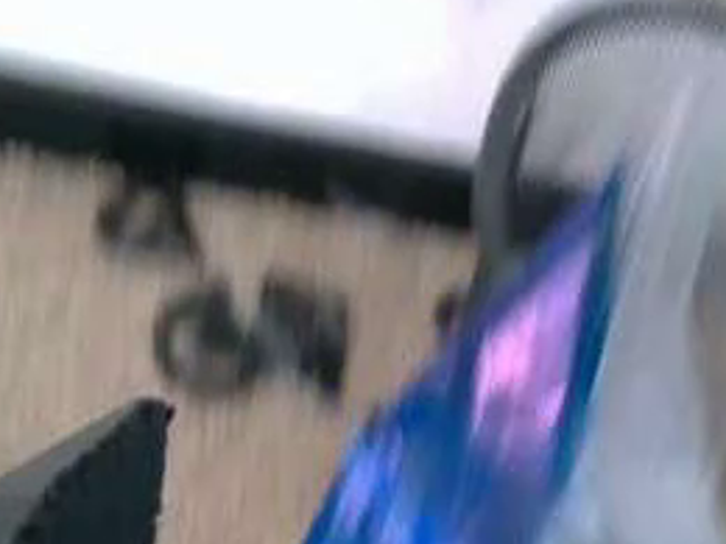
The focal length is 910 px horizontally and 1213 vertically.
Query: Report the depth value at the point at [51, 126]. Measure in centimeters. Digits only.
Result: 55.7
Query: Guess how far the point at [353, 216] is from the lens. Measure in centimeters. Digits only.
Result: 60.3
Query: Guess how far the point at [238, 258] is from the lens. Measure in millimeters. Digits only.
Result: 607
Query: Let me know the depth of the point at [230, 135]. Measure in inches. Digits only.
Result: 22.3
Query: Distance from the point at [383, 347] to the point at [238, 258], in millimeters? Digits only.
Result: 104
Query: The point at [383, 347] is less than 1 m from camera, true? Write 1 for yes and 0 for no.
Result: 1
